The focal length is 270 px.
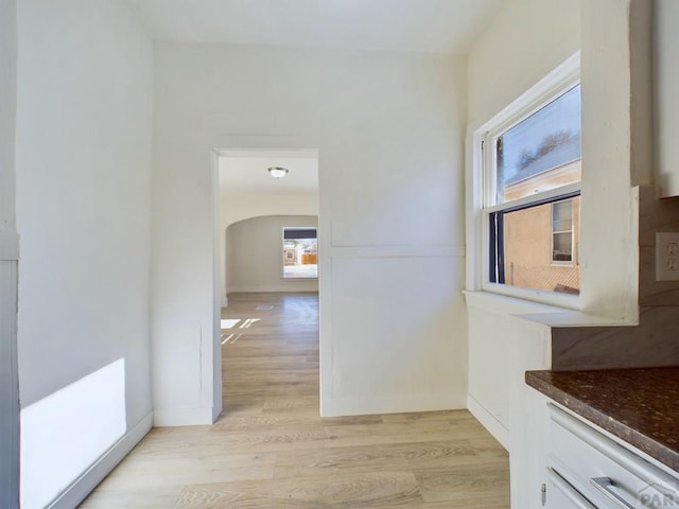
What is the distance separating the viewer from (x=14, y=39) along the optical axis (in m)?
0.83

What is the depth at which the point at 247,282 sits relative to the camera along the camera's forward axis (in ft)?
26.8

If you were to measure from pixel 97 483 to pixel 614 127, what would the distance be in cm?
277

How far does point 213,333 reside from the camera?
197 cm

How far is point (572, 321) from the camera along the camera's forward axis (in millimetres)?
856

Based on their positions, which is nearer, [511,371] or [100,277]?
[511,371]

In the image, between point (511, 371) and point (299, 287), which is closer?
point (511, 371)

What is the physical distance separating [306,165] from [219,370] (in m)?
3.05

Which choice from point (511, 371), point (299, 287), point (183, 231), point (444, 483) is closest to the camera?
point (511, 371)

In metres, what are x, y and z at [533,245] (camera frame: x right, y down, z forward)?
(1.16, -0.05, 1.63)

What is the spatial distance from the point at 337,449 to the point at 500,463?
0.94 metres

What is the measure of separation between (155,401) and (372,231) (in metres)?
1.98

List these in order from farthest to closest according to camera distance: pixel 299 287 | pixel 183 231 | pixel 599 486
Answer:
pixel 299 287 → pixel 183 231 → pixel 599 486

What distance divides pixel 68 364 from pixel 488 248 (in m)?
2.51

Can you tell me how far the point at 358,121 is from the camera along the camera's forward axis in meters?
2.03

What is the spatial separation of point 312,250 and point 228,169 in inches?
183

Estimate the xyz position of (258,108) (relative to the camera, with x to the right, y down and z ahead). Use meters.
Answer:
(-0.59, -1.06, 1.98)

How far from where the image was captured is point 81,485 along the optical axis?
1.34m

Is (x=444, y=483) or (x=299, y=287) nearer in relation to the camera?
(x=444, y=483)

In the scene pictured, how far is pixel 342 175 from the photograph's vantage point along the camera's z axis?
202cm

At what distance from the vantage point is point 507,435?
1.66 meters

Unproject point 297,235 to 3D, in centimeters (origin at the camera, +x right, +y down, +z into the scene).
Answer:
(-131, -58, 851)

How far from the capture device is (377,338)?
80.7 inches
